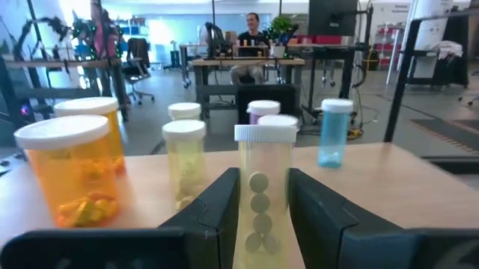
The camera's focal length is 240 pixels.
From the image, the width of the blue bottle is estimated at 2.3 centimeters.
The overall length of the blue bottle works out to 6.6 centimeters.
The Euclidean distance from the white cap located at (58, 133) to the blue bottle located at (337, 107) measures 20.4 centimeters.
Of the white cap located at (58, 133) and the blue bottle, the one in front from the camera's view is the white cap.
